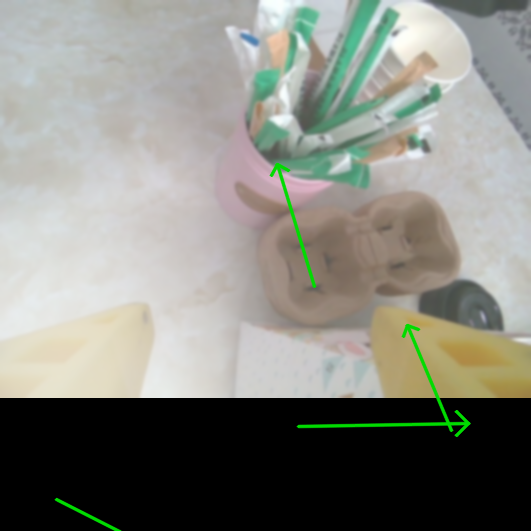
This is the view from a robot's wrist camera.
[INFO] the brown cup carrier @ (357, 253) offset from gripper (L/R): 4 inches right.
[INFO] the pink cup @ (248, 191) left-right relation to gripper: Left.
